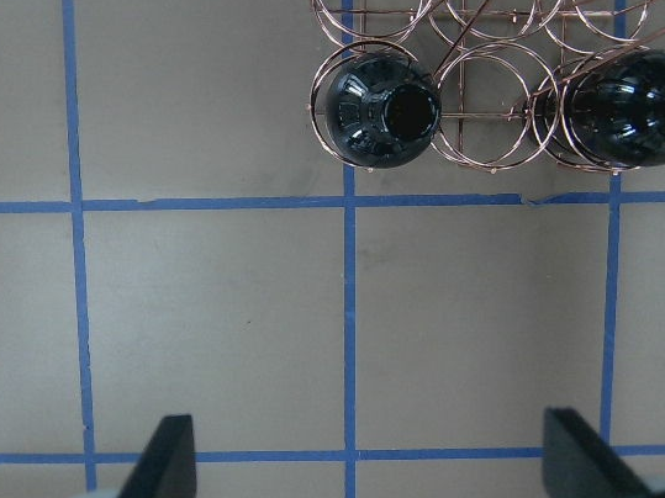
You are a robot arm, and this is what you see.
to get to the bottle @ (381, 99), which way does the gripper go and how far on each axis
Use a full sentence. The displacement from the fingertips to the bottle @ (381, 99) in the end-effector frame is 1.4 cm to the right, 10.0 cm up and 10.4 cm forward.
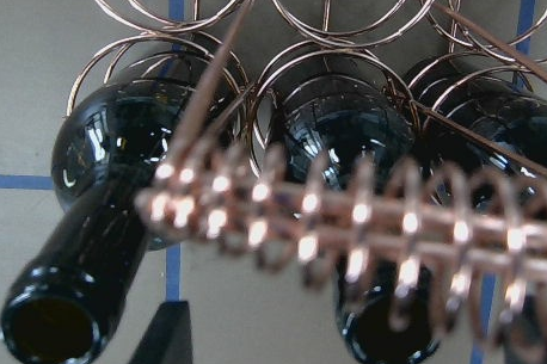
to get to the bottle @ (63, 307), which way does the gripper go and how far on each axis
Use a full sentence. The displacement from the fingertips to the bottle @ (63, 307) in the end-effector frame is 6.9 cm to the left, 1.5 cm up and 2.8 cm back.
